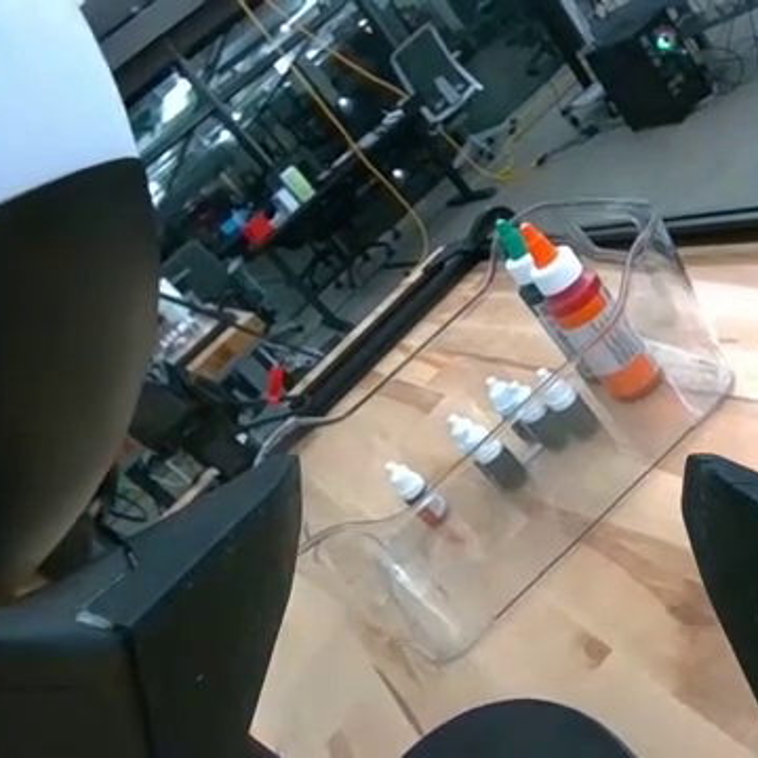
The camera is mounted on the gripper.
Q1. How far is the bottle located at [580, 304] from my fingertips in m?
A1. 0.285

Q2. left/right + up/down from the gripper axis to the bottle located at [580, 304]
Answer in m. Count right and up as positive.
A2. 0.064, -0.041

